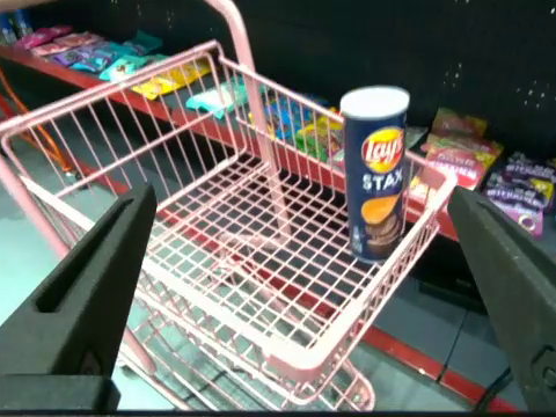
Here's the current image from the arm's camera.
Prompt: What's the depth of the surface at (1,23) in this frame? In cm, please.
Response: 147

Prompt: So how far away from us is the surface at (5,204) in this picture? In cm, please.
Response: 157

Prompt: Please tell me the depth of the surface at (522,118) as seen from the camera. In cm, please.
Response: 80

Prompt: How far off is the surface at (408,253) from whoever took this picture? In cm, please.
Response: 44

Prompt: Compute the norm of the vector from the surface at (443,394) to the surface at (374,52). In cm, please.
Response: 86

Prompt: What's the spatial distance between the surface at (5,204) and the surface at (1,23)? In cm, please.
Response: 72

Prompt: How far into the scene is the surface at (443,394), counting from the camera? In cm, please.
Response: 93

